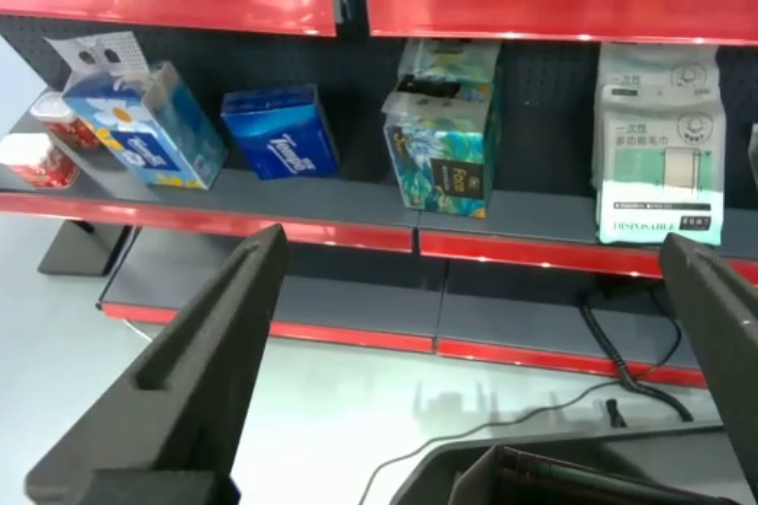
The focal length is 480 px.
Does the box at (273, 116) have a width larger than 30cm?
no
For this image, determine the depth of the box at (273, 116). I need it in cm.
70.9cm
